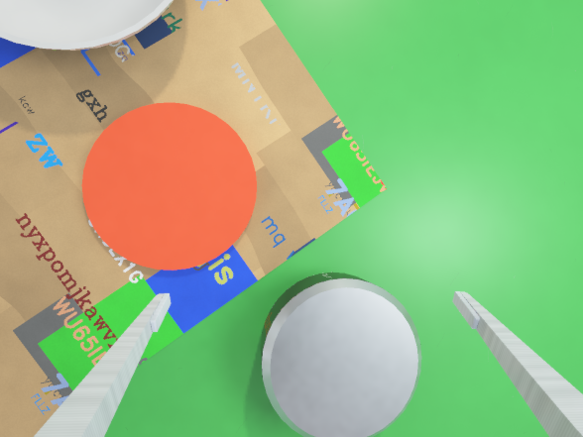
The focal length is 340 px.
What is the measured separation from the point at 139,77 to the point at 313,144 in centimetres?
10.8

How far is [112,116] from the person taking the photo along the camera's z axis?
0.197m

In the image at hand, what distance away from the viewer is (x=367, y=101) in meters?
0.215

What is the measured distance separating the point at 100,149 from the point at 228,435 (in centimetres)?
17.9

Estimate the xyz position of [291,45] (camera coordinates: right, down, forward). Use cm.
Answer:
(0.1, -10.7, 21.1)

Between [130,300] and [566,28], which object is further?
[566,28]

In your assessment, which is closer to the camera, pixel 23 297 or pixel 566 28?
pixel 23 297

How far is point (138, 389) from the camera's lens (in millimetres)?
194

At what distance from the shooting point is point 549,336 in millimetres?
224

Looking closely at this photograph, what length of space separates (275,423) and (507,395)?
0.150 meters

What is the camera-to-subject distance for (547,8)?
9.12 inches

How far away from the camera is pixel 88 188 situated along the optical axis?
0.190 m

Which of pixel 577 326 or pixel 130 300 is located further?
pixel 577 326

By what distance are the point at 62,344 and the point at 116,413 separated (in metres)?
0.049

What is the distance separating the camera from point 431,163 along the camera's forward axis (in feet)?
0.717

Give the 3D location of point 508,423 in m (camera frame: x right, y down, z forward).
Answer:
(0.140, 0.132, 0.219)

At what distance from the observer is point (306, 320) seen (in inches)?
6.73
